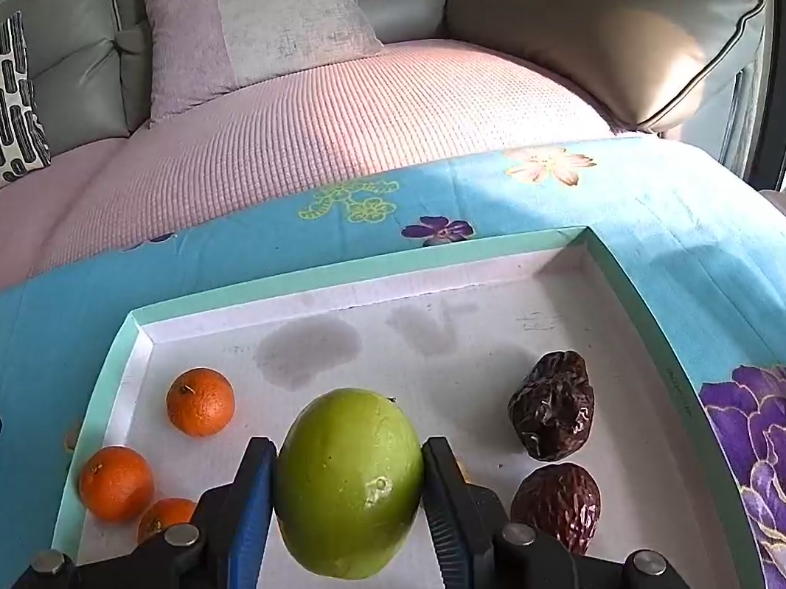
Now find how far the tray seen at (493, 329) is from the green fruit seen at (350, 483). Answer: 16.2 centimeters
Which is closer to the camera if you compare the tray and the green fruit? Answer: The green fruit
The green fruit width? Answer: 3.6 centimeters
